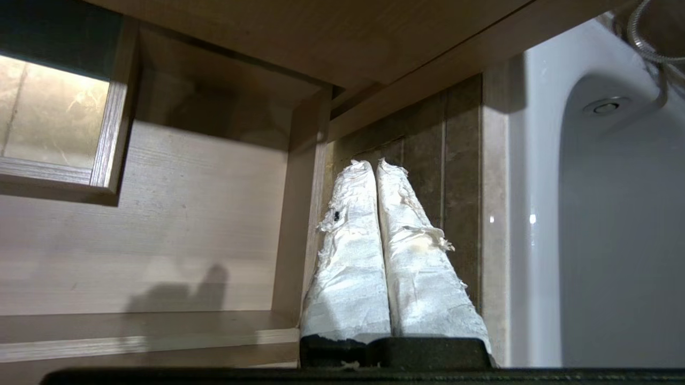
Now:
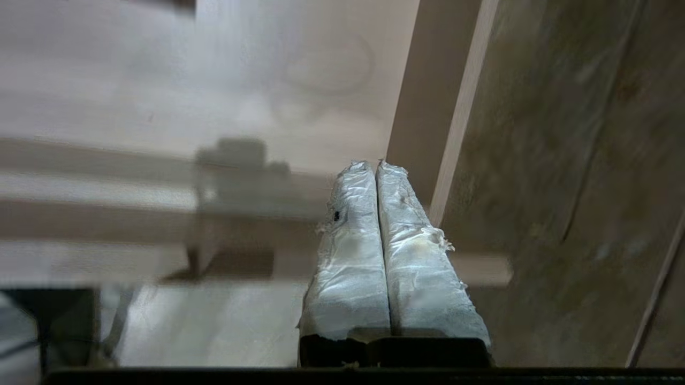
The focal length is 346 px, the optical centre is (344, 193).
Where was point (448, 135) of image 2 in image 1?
[305, 269]
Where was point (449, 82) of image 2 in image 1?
[302, 233]
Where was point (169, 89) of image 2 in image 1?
[91, 261]
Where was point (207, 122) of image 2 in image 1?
[122, 282]
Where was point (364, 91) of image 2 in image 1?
[249, 242]
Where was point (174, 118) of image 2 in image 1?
[93, 283]
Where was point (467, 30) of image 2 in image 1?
[307, 200]
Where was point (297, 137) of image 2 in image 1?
[198, 283]
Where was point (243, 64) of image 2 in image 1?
[153, 236]
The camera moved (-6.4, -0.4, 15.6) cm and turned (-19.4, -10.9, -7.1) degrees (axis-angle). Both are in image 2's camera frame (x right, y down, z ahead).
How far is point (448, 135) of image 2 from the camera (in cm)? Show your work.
Same point in image 1: (305, 269)
Lens distortion: small
Without the rotation = (305, 269) rotated by (19.4, 10.9, 7.1) degrees = (370, 149)
Shift in x = 370 − 448 = -78 px
Pixels from centre = 370 − 344 = 26 px
Depth = (focal length × move right − pixels from centre × move ahead) ÷ shift = (346 × (-6.4) − 26 × 15.6) ÷ (-78) = (-2214.4 − 405.6) ÷ (-78) = -2620 ÷ (-78) = 33.6 cm
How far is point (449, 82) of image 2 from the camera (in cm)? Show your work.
Same point in image 1: (302, 233)
Lens distortion: small
Without the rotation = (302, 233) rotated by (19.4, 10.9, 7.1) degrees = (371, 113)
Shift in x = 371 − 449 = -78 px
Pixels from centre = 371 − 344 = 27 px
Depth = (focal length × move right − pixels from centre × move ahead) ÷ shift = (346 × (-6.4) − 27 × 15.6) ÷ (-78) = (-2214.4 − 421.2) ÷ (-78) = -2635.6 ÷ (-78) = 33.8 cm
